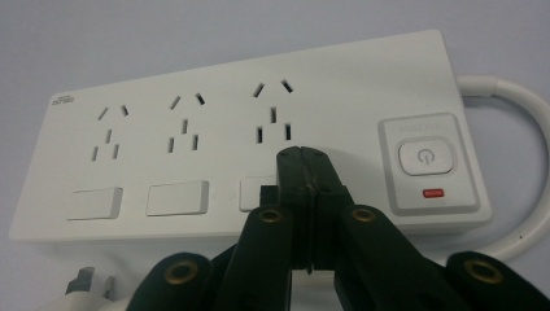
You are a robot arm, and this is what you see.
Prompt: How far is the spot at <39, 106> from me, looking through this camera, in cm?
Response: Roughly 20.3 centimetres.

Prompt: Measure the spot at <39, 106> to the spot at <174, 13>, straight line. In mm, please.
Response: Best guess: 119 millimetres.

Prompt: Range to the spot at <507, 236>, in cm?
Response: Somewhere near 10.7 centimetres.

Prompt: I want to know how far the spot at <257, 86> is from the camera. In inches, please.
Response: Approximately 5.3 inches.

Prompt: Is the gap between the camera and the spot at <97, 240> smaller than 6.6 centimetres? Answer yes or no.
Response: No.

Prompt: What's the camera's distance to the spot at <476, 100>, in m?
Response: It's about 0.131 metres away.

